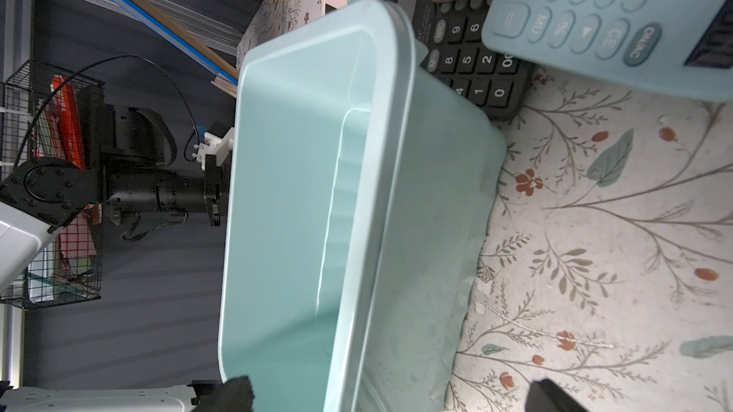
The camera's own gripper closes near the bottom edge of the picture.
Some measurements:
Question: With depth held fixed, what translation aligns the gripper with the light blue calculator?
Answer: Move 13.6 cm to the right and 10.2 cm up to align with the light blue calculator.

Question: Where along the depth axis is the light blue calculator, counting from the camera?
Answer: Looks like 13.7 cm.

